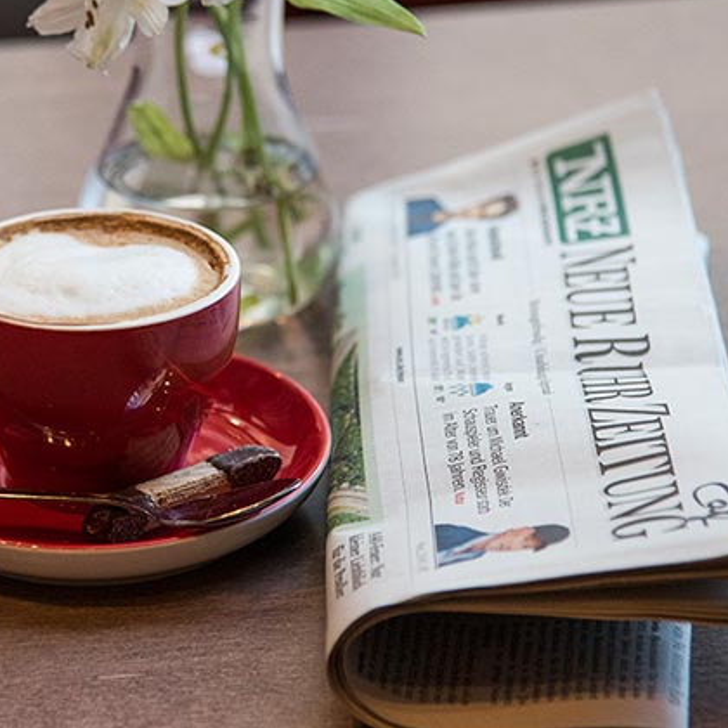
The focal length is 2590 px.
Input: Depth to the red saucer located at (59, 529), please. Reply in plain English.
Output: The range from the camera to the red saucer located at (59, 529) is 0.78 m.
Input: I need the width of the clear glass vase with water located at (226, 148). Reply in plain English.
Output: From the image, the width of the clear glass vase with water located at (226, 148) is estimated at 0.09 m.
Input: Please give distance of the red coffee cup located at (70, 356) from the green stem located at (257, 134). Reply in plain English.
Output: The green stem located at (257, 134) lies at a distance from the red coffee cup located at (70, 356) of about 0.21 m.
